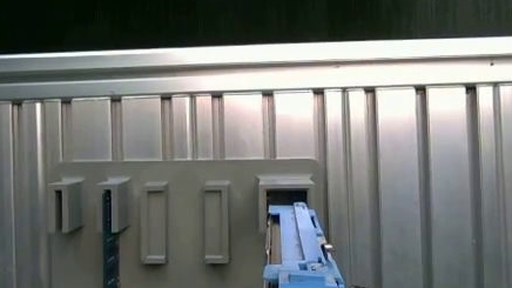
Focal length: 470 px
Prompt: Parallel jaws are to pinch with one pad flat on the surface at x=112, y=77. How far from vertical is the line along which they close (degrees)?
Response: 0

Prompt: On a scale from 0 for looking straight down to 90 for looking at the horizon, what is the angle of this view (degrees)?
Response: 3

